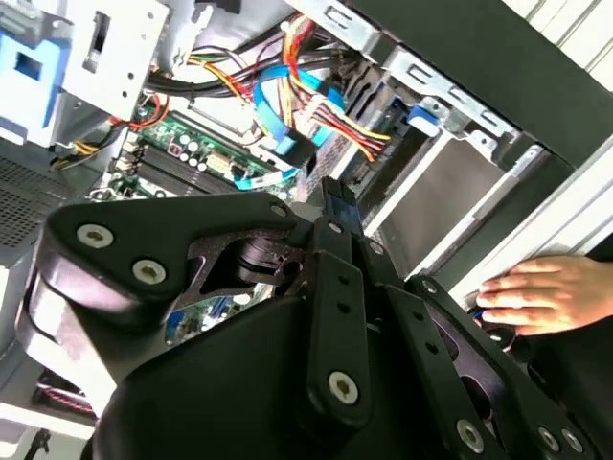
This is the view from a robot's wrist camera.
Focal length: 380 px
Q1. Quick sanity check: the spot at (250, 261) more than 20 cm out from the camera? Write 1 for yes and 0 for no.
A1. 0

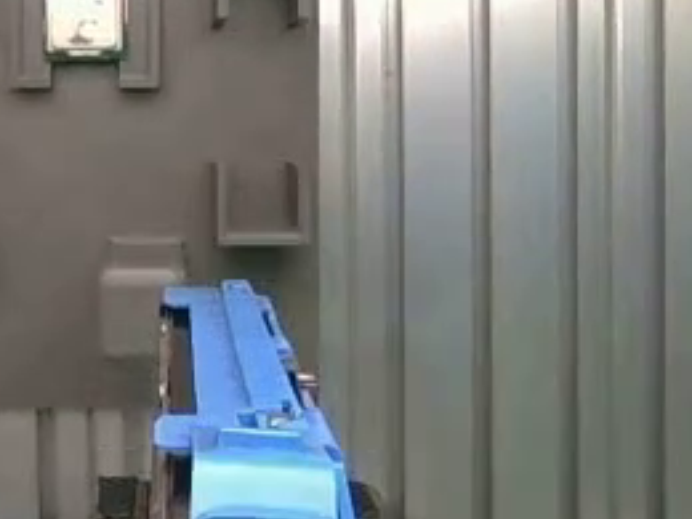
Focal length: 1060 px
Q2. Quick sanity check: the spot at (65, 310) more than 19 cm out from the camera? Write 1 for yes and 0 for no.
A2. 1

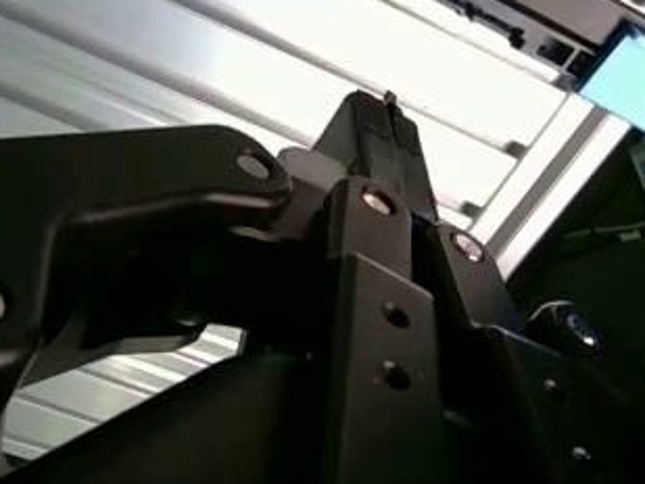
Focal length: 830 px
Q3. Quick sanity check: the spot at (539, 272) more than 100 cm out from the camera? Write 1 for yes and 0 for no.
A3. 1

